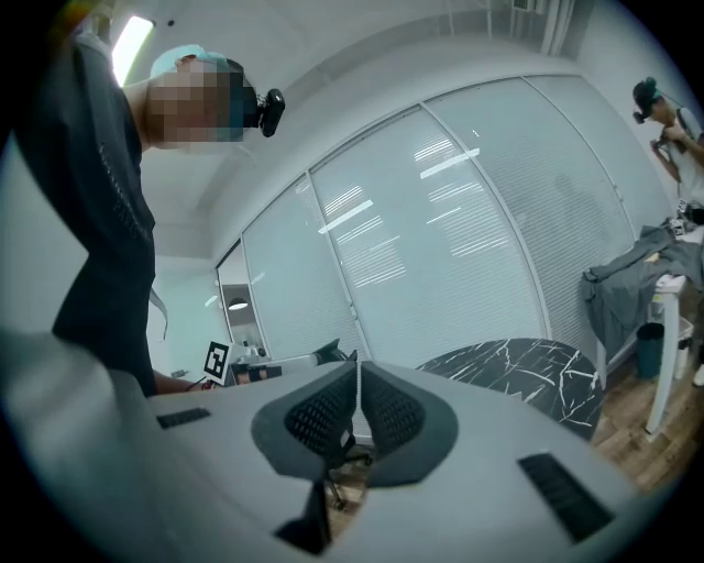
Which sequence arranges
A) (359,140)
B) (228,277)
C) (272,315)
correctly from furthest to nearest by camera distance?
(228,277) → (272,315) → (359,140)

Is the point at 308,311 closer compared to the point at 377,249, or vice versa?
the point at 377,249

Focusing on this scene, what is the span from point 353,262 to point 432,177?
2.378 ft

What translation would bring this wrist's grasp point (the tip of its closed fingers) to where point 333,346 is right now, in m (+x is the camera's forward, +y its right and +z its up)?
(0.641, -0.092, -0.271)

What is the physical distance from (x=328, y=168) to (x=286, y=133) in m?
0.927

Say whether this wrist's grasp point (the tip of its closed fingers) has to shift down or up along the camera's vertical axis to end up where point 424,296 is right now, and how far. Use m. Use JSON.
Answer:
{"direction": "down", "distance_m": 0.047}

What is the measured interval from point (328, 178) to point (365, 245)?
649 millimetres

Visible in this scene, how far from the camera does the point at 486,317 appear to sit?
2.427 feet

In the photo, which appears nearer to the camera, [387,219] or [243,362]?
[243,362]

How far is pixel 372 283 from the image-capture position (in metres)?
1.014

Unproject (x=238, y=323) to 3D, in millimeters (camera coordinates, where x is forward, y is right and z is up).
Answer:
(1891, -1543, -599)

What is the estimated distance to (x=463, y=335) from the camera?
78.8 centimetres

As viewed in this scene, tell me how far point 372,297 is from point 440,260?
1.491ft

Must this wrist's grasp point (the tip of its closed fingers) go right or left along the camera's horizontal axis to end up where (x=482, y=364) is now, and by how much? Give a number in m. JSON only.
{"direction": "right", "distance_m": 0.552}

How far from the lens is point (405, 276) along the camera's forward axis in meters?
0.933

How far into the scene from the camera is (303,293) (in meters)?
1.239

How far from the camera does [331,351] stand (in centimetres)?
72.0

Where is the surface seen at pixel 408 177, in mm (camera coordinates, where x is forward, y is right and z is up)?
(916, 337, 633)

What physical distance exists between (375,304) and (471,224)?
0.716 metres

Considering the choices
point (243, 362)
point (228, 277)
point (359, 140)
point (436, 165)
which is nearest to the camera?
point (243, 362)

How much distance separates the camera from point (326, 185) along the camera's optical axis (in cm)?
117.6

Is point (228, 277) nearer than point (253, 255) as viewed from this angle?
No

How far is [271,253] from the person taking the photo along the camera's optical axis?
142.3cm

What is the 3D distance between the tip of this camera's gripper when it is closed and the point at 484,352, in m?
0.875

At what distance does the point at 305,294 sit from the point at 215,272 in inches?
74.64

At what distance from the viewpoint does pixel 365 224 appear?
103.5 centimetres

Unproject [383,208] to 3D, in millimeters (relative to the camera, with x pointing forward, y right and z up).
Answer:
(988, 180, 443)
